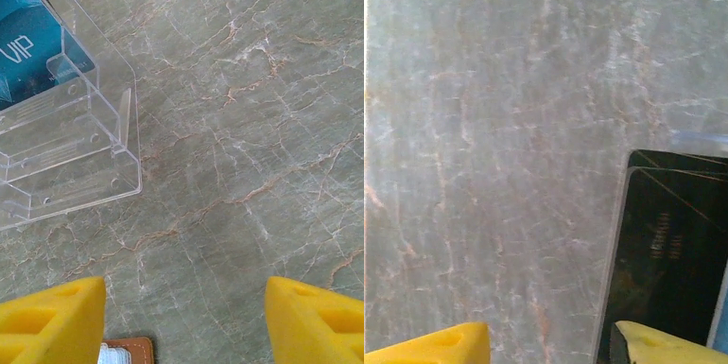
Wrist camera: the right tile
Gripper needs to go left or right to reach the black card located at [671, 279]?
From what I can see, right.

How far is the black card located at [671, 279] in front of your fingers, counting only the direction they point?
2.6 centimeters.

